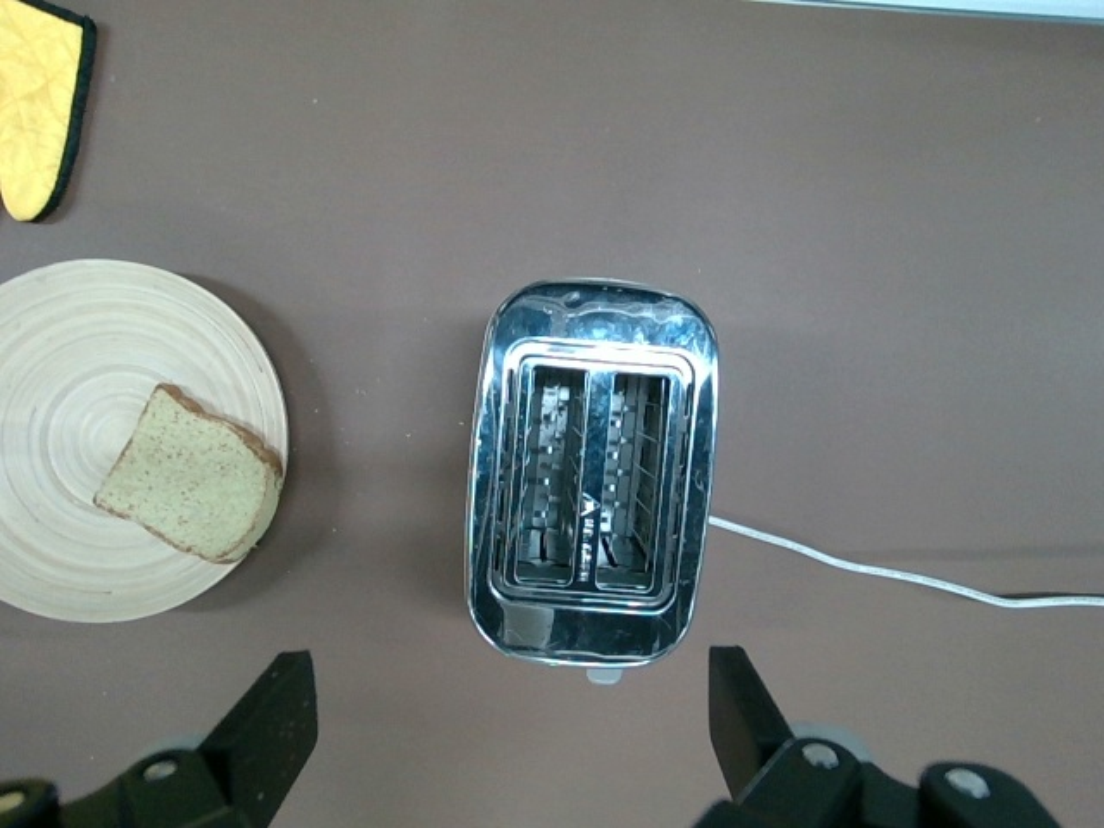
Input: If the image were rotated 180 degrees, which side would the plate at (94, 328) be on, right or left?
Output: right
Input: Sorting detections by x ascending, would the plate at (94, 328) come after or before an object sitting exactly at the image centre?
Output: before
